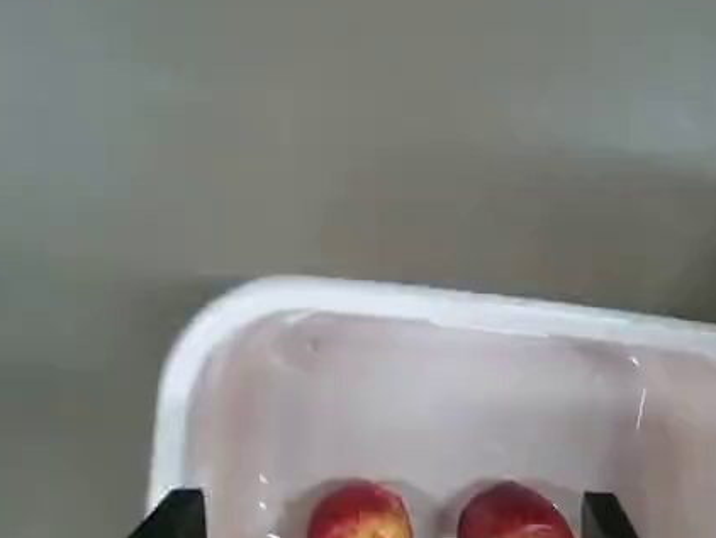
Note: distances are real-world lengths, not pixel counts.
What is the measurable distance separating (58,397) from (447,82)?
1.048 ft

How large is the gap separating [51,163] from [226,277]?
0.124 m

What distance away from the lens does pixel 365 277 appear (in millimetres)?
435

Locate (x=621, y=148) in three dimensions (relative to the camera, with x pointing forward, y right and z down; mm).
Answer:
(431, 179, -82)

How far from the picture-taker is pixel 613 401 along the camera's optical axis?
0.447 meters

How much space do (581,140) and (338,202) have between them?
0.167 meters

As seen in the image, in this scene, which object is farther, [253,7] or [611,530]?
[253,7]

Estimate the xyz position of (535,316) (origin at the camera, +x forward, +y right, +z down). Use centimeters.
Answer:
(30.9, 8.5, 2.3)

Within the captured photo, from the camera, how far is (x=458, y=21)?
0.422 metres

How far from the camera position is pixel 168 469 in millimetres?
295

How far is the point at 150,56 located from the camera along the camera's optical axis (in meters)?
0.420

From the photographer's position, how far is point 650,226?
0.436 metres

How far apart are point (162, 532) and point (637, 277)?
39.3 centimetres

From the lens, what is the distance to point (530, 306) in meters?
0.310

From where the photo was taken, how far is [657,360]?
441 millimetres

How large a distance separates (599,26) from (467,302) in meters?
0.237

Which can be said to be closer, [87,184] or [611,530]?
[611,530]

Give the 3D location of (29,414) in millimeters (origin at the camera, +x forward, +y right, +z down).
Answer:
(437, -206, 93)

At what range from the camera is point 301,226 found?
0.430 meters

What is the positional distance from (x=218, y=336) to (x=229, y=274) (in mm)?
142
